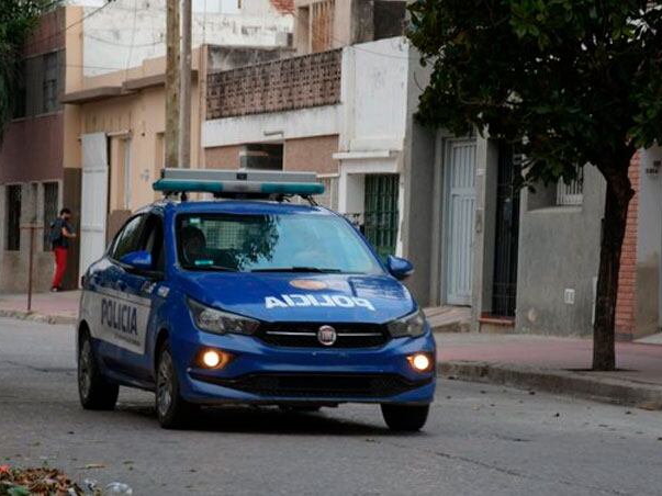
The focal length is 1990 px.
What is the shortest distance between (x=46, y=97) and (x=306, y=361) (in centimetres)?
4040

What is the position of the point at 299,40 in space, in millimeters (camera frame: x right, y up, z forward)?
(-678, 4430, 42370)

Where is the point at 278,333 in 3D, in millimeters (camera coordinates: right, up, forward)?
(-354, -571, 13363)

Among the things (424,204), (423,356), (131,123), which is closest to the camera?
(423,356)

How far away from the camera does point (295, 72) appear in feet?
124

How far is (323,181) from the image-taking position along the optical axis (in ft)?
120

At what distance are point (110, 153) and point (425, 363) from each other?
3536 centimetres

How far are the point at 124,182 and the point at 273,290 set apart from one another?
34163mm

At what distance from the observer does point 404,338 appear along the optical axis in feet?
44.9

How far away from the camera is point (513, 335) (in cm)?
2814

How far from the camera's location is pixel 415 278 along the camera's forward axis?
32.7m

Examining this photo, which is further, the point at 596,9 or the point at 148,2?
the point at 148,2

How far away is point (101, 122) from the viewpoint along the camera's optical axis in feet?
161

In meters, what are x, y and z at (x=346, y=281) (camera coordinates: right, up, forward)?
(0.11, -0.24, 14.04)

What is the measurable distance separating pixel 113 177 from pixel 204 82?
610cm

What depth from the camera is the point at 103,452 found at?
1227 centimetres

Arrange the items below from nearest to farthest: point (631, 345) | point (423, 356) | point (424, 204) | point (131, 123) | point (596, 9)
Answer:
1. point (423, 356)
2. point (596, 9)
3. point (631, 345)
4. point (424, 204)
5. point (131, 123)

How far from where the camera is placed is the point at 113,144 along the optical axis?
4839 centimetres

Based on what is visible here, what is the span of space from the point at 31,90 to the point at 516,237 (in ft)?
89.0

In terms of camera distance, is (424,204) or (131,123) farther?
(131,123)

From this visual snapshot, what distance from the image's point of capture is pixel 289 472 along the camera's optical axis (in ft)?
37.1

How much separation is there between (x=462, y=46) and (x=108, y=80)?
1201 inches
